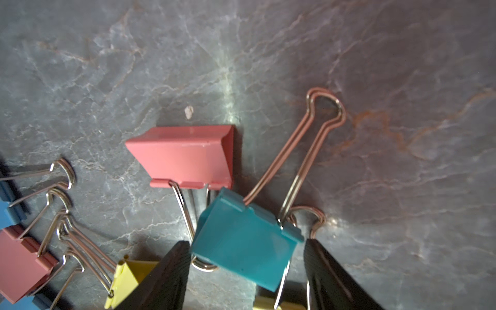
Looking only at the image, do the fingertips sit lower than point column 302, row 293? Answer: no
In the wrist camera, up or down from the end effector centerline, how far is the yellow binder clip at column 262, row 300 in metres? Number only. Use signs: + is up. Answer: -0.058
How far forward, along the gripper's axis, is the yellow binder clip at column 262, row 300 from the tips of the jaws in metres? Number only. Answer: 0.006
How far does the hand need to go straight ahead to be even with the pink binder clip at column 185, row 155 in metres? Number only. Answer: 0.019
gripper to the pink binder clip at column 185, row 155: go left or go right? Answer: left
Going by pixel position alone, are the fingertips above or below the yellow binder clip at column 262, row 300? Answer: above
